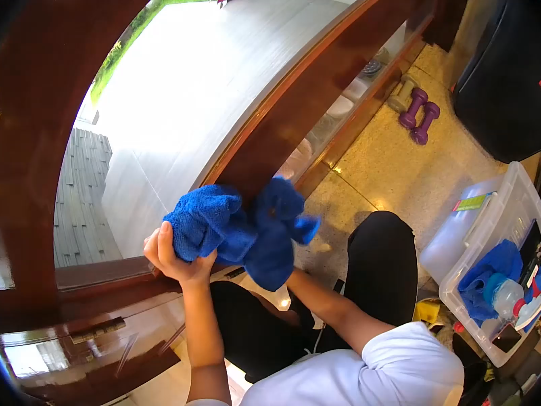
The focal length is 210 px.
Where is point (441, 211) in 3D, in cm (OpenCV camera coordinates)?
(58.7, 3.1, 53.0)

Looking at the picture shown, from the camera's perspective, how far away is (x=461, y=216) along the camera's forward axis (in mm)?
415

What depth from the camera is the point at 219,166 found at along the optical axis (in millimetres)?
245

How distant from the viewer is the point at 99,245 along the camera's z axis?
1.217m

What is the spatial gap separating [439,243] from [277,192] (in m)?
0.522

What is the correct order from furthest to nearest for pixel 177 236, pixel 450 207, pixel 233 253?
pixel 450 207 → pixel 233 253 → pixel 177 236

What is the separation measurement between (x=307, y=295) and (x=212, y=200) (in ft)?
0.897

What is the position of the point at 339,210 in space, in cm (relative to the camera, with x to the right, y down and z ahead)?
(23.1, 2.7, 67.0)

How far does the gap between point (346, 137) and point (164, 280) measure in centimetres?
67.7

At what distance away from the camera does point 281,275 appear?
423 millimetres

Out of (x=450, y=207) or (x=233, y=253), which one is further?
(x=450, y=207)

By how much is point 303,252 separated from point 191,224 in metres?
0.571

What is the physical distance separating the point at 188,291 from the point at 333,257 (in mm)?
525

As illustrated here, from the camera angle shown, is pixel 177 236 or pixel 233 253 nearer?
pixel 177 236

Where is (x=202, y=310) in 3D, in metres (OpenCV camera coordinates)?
(-0.108, 0.170, 0.283)

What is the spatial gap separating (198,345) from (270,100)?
387 millimetres

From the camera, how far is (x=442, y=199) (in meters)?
0.526

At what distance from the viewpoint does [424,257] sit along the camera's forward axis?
1.690 ft

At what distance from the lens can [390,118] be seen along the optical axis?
1.966 feet

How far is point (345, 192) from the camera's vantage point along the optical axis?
66.6cm

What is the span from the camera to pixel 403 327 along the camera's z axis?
0.206m

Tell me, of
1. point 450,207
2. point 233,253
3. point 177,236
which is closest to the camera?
point 177,236
